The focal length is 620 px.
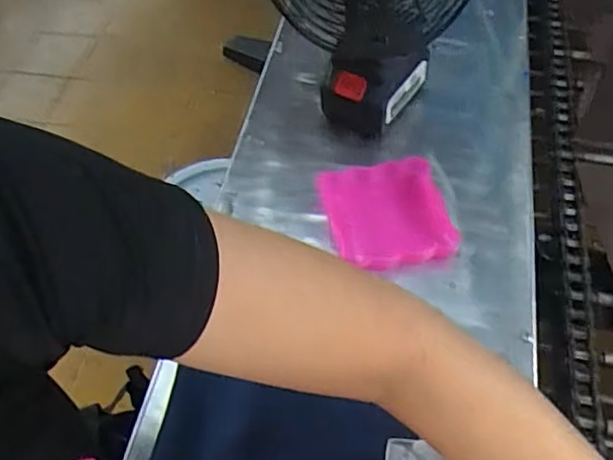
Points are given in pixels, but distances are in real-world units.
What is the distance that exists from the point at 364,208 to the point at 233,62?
4.610ft

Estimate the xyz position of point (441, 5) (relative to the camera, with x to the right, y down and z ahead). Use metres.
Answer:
(0.111, -0.185, 0.506)

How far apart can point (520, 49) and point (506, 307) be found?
0.34 meters

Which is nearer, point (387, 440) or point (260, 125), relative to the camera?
point (387, 440)

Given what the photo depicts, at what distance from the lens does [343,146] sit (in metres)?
0.63

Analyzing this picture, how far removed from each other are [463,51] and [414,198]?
0.771 ft

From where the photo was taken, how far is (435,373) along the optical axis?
0.31 metres

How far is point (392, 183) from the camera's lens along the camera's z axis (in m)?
0.58

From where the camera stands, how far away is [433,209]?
0.56m

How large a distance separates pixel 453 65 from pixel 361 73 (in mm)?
167

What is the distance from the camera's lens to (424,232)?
54.9 centimetres

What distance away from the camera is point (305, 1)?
593 millimetres

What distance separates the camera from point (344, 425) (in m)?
0.42

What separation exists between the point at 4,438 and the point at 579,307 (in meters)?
0.46

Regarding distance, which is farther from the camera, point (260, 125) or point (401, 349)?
point (260, 125)

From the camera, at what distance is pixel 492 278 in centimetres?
52.8

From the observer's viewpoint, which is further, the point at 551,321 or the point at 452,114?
the point at 452,114

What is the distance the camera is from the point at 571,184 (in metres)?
0.61

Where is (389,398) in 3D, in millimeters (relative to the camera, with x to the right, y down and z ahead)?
(44, 90, 327)

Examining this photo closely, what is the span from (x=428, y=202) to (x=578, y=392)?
20.1 centimetres

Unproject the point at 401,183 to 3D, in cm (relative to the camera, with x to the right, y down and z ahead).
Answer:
(9.0, -4.3, 58.0)

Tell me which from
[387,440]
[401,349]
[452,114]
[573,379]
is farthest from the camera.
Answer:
[452,114]

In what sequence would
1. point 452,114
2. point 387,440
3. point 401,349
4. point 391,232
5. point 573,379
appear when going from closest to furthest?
1. point 401,349
2. point 387,440
3. point 573,379
4. point 391,232
5. point 452,114
